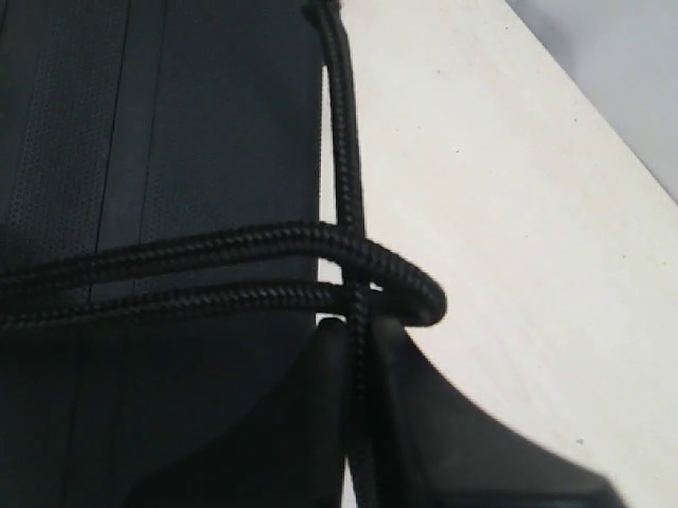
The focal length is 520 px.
The picture puts the point at (675, 434) at a depth of 11.2in.
The camera's distance to the point at (55, 128) comes out to 6.6in.
The picture puts the point at (608, 271) at a depth of 11.9in.
The estimated depth of the point at (664, 389) from the camera is 11.5in.
